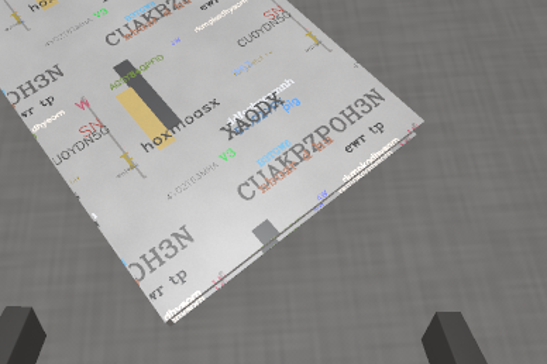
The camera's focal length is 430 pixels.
How far are the gripper fingertips from the book? Report lengths in mm. Leave out the unit. 137
